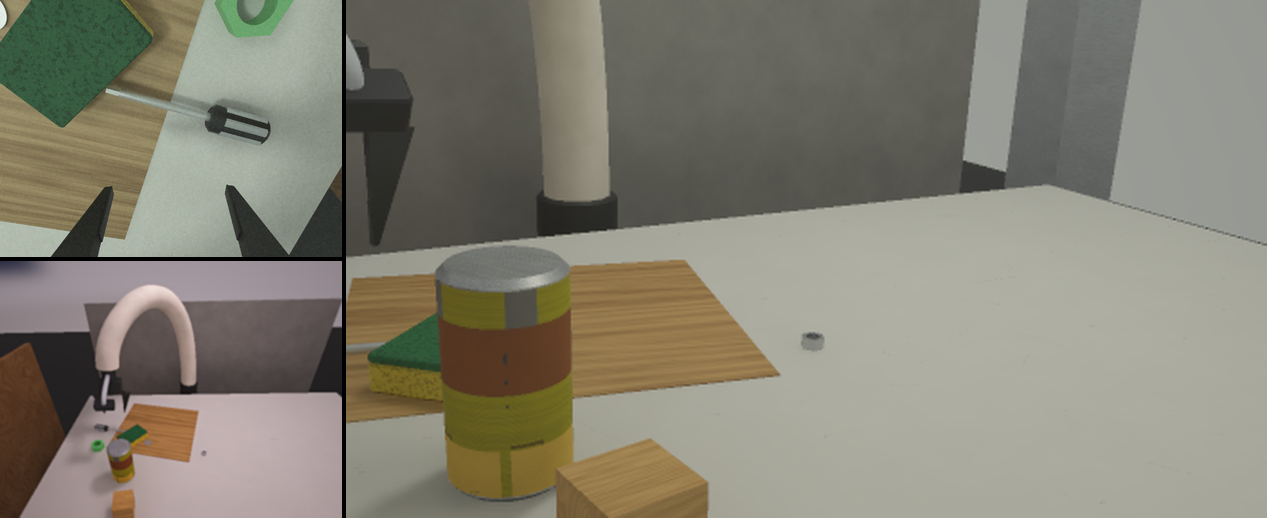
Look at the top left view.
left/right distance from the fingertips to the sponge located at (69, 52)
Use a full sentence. Centering the tool tip on the sponge located at (69, 52) calls for a sideways translation of 6.1 centimeters left.
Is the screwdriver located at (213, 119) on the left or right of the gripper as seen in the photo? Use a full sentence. Relative to the gripper, the screwdriver located at (213, 119) is on the right.
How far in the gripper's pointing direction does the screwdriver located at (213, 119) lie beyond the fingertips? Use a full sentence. The along-axis distance from the fingertips to the screwdriver located at (213, 119) works out to 5.5 centimeters.
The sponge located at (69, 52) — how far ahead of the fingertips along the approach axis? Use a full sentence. Projected onto the approach axis, the distance from the fingertips to the sponge located at (69, 52) comes to 4.9 centimeters.
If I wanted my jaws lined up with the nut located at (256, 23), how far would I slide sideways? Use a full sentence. Measured sideways from the fingers, the position of the nut located at (256, 23) is 5.7 centimeters right.
